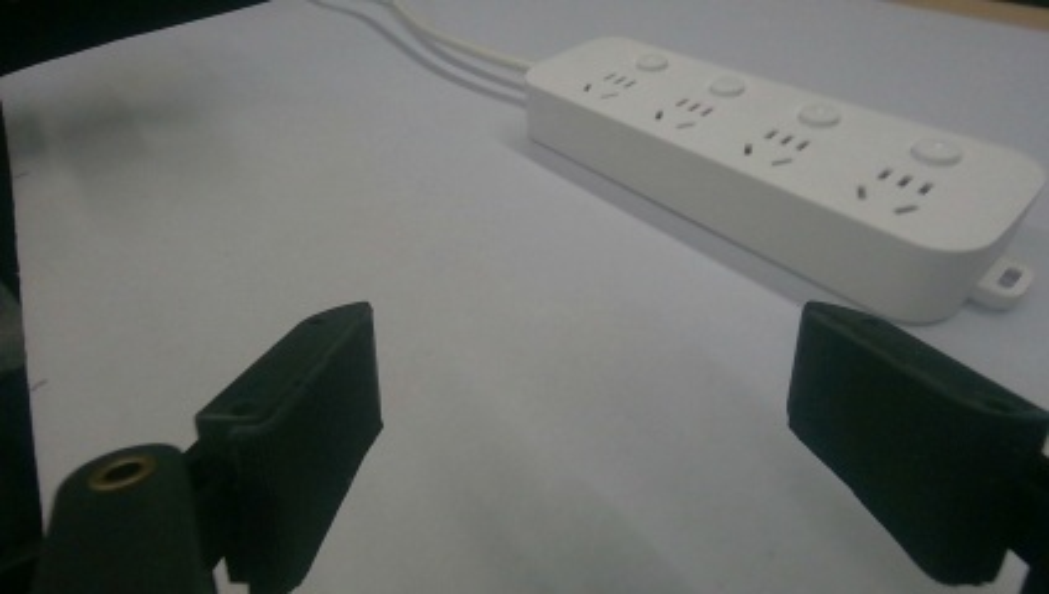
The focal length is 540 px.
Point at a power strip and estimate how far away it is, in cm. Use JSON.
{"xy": [877, 201], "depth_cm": 16.8}
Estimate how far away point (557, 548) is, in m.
0.135
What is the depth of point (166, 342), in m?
0.199
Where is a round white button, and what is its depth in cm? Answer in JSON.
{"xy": [933, 152], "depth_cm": 18.0}
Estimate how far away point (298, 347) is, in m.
0.078
